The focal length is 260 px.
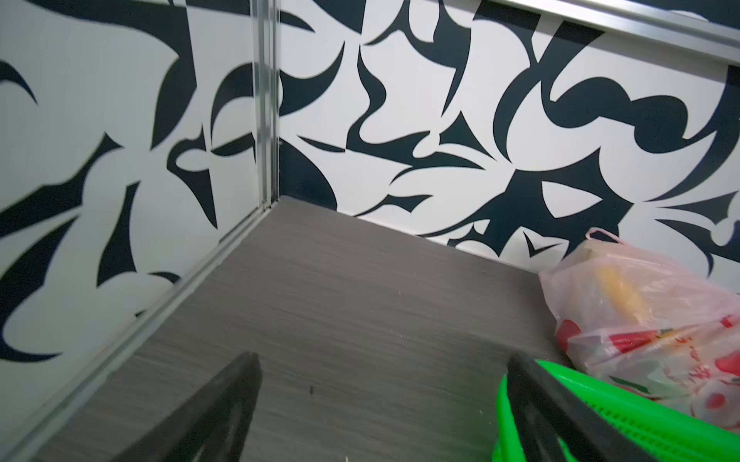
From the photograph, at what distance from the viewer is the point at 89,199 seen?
0.860 ft

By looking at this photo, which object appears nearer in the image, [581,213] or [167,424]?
[167,424]

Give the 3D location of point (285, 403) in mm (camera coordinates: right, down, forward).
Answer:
(-98, 179, 269)

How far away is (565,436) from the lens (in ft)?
0.212

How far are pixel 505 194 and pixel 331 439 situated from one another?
475 millimetres

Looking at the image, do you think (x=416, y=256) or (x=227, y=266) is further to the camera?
(x=416, y=256)

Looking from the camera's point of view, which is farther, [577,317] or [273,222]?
[273,222]

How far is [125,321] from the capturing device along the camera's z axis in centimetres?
33.3

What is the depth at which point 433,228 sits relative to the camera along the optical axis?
581 millimetres

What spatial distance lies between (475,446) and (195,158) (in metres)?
0.496

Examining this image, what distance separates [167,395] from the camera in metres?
0.253

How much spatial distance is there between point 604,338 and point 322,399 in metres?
0.350

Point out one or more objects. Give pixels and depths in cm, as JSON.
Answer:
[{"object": "green perforated basket", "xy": [650, 416], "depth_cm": 24.6}]

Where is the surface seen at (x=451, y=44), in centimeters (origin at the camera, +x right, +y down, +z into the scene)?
(11.5, -26.6, 41.7)

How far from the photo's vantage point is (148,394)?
0.819ft

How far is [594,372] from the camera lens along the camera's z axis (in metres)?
0.339

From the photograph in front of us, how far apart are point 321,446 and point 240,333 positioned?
15.2 centimetres

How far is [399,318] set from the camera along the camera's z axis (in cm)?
38.3
